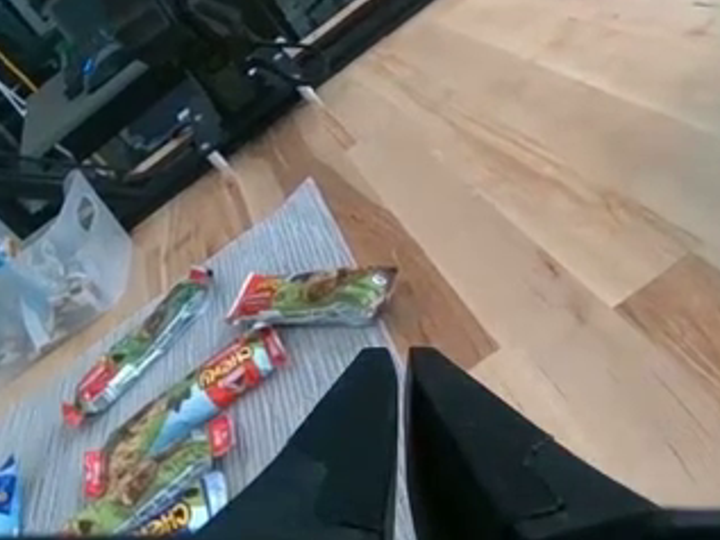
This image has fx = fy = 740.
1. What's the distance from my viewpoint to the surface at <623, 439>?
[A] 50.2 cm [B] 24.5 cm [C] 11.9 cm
B
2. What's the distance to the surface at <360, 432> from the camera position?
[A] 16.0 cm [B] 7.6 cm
B
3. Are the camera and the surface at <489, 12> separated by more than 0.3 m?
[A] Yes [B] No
A
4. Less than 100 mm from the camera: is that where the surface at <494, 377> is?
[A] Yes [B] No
B
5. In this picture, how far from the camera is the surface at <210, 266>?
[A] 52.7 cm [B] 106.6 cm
A
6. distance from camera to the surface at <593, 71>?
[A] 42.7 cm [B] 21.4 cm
A
